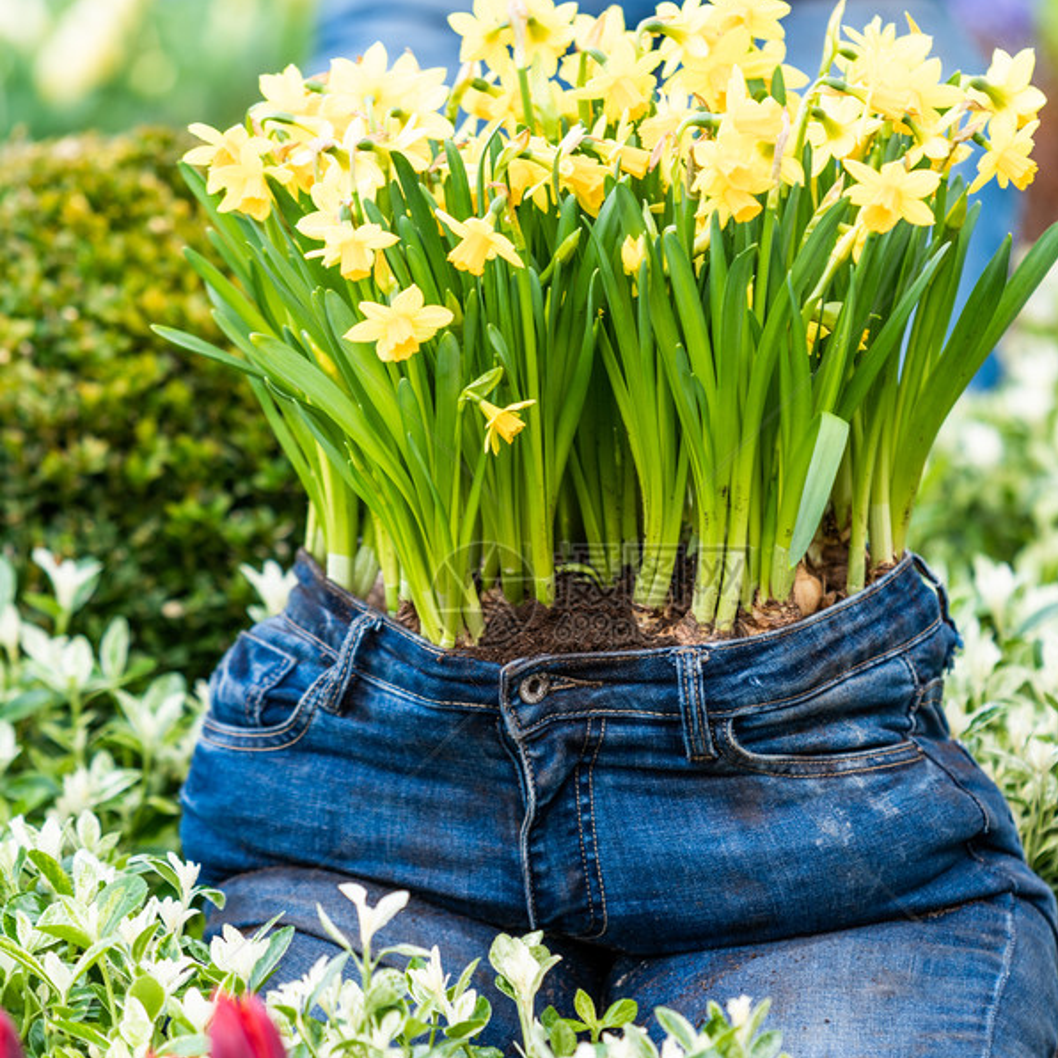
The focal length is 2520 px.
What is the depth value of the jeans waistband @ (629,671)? 120.6cm
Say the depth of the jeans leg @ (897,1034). 119.3cm
